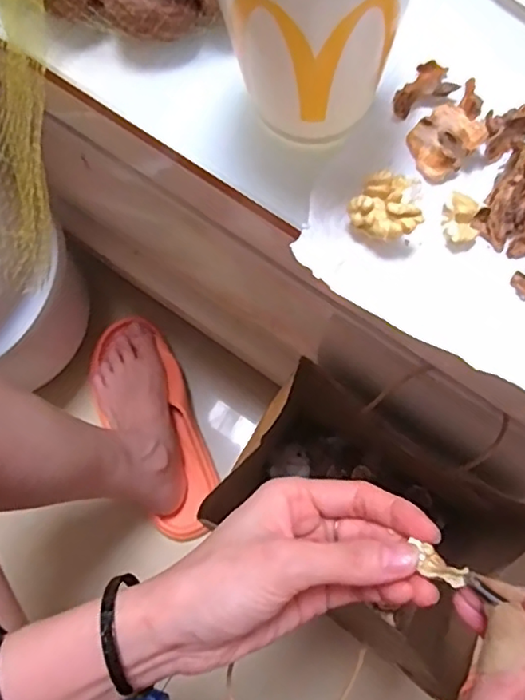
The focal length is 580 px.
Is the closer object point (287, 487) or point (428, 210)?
point (428, 210)

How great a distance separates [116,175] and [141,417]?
0.824ft

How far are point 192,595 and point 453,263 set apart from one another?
0.576ft

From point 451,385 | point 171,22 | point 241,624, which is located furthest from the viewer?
point 451,385

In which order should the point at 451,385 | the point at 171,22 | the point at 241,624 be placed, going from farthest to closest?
the point at 451,385 → the point at 171,22 → the point at 241,624

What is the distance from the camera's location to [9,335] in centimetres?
54.4

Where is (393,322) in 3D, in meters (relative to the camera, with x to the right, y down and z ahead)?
(0.054, -0.011, 0.235)

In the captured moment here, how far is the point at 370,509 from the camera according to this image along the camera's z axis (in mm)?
267

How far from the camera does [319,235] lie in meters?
0.243

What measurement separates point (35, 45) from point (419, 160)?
0.184 m

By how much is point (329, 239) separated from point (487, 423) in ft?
0.565

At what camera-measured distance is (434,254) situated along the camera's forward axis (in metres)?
0.242

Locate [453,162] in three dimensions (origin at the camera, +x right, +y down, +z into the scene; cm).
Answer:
(8.1, -7.9, 24.5)

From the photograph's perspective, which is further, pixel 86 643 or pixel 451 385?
pixel 451 385

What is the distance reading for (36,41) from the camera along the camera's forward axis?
0.918 feet

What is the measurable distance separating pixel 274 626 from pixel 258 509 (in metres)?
0.056

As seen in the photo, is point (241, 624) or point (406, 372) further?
point (406, 372)

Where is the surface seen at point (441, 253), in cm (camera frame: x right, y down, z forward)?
(7.5, -4.0, 24.2)

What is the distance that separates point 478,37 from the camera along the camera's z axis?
0.886ft

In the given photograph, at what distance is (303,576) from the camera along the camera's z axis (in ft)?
0.781

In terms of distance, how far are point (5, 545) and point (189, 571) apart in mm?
270

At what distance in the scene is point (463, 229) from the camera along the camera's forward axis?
236mm

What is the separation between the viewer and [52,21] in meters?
0.277
